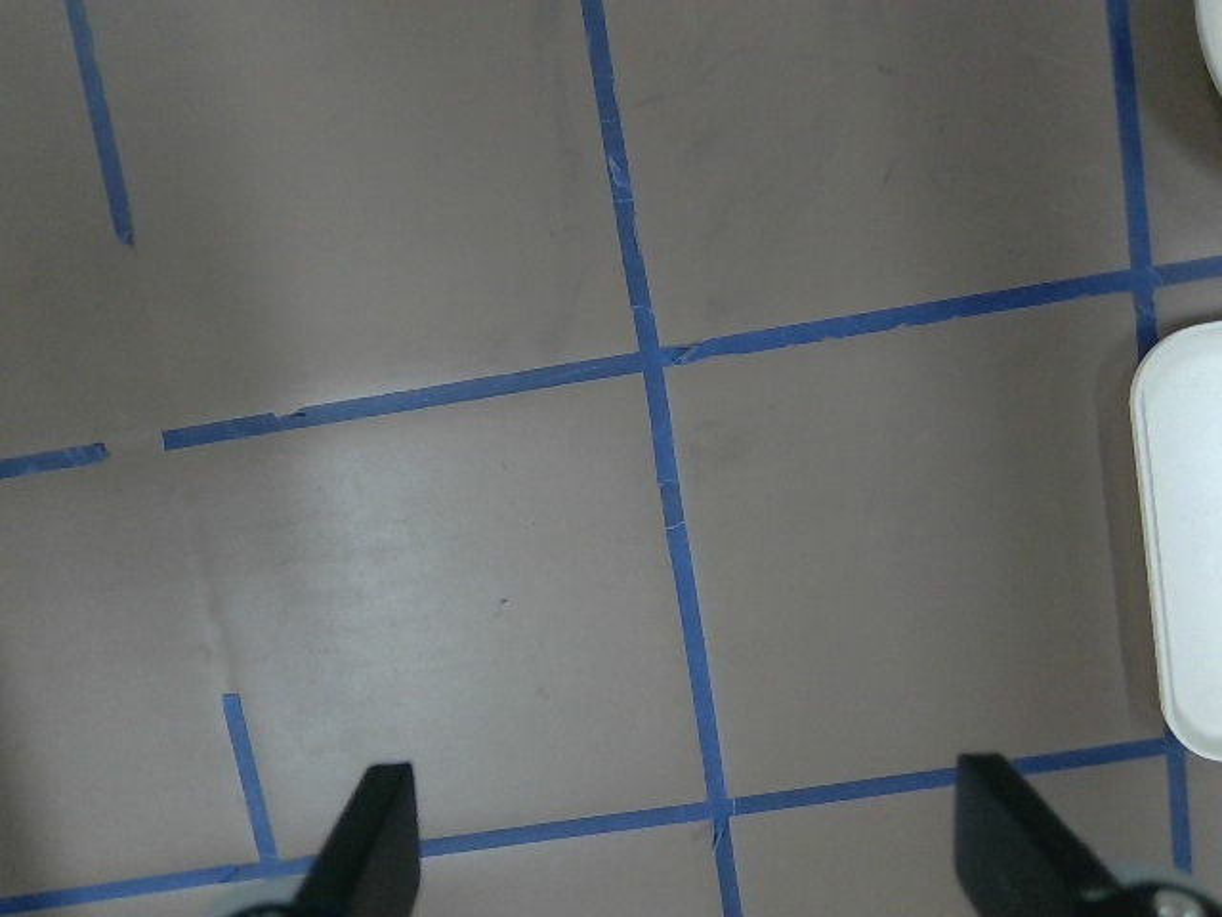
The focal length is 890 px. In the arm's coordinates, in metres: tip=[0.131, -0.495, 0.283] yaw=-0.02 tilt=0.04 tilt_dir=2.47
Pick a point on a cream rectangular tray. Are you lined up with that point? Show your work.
Cream rectangular tray: pixel (1184, 554)
Spot straight below the gripper: (660, 527)
Error right in the image ≈ 0.259 m
Error up in the image ≈ -0.017 m
Image right, in the arm's axes = (cos(yaw), sin(yaw)) = (cos(-0.02), sin(-0.02)) = (1.000, -0.020)
Image up, in the arm's axes = (-sin(yaw), cos(yaw)) = (0.020, 1.000)
Move = error right × image right + error up × image up = 0.259 × (1.000, -0.020) + (-0.017) × (0.020, 1.000) = (0.259, -0.022) m
New position = tip + move = (0.131, -0.495) + (0.259, -0.022) = (0.390, -0.517) m
Distance to move = √(0.259² + (-0.022)²) = 0.260 m
Lined up (within 0.02 m)? 0.260 ≥ 0.02, so no
